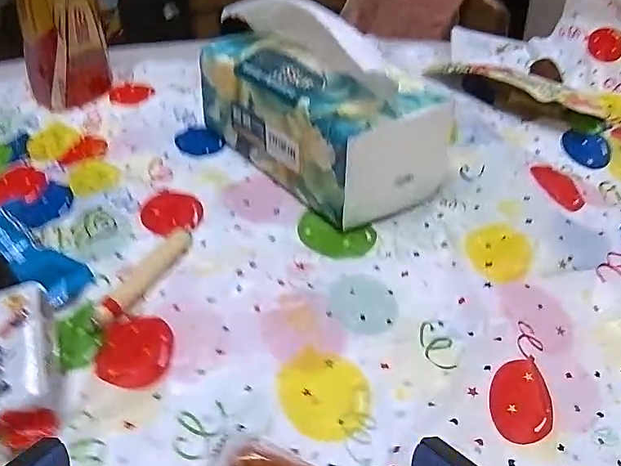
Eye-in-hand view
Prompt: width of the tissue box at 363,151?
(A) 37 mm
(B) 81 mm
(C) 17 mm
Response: B

